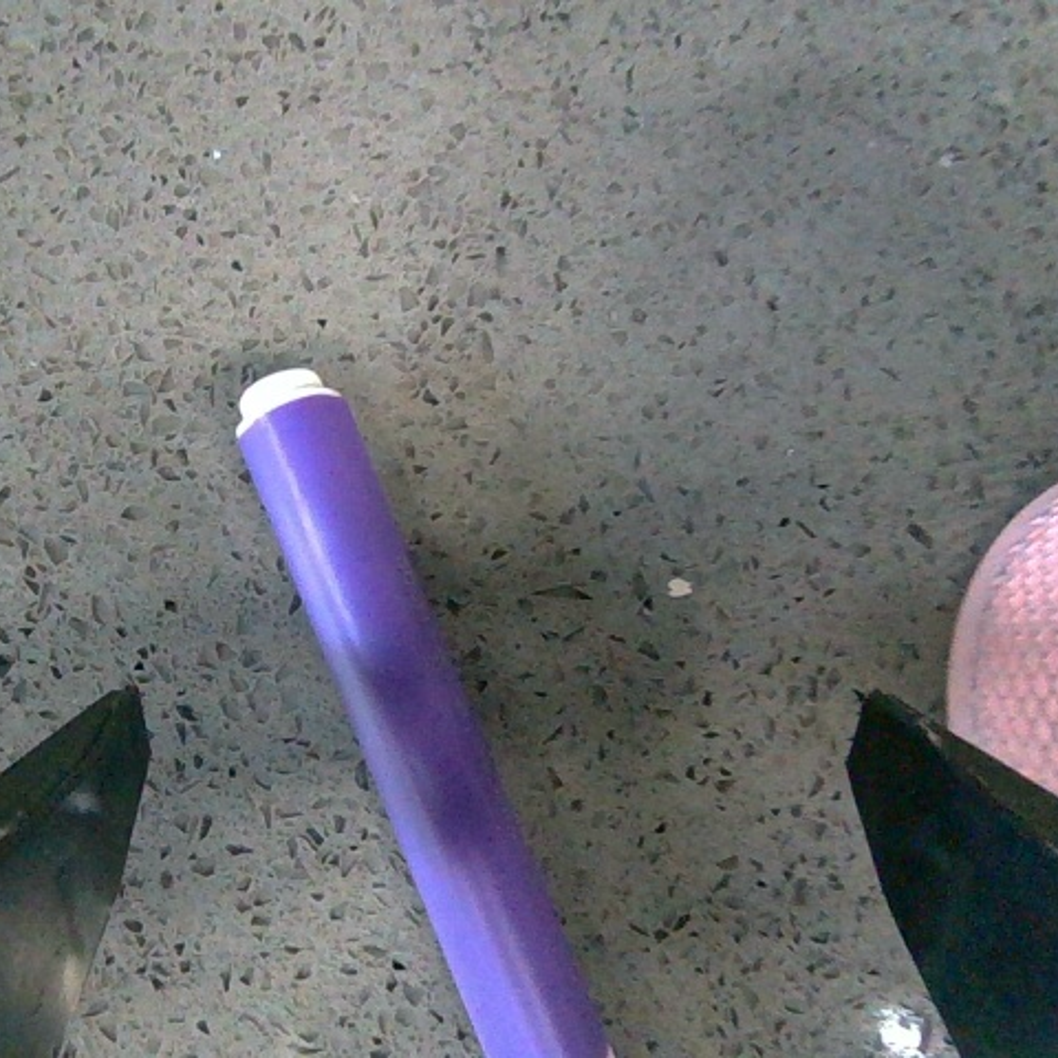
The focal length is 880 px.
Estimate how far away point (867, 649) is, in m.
0.125
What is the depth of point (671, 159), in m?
0.136
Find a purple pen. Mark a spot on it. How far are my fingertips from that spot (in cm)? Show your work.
Where the fingertips would meet: at (489, 727), depth ≈ 10.2 cm
Purple pen: at (472, 865), depth ≈ 10.8 cm
Ahead = object depth - fingertip depth = 10.8 - 10.2 = 0.6 cm
Right of the fingertips ≈ -0.1 cm
Down from the fingertips ≈ 1.8 cm
Distance = √(ahead² + right² + down²) = √(0.6² + (-0.1)² + 1.8²) = 1.9 cm
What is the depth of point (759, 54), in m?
0.140
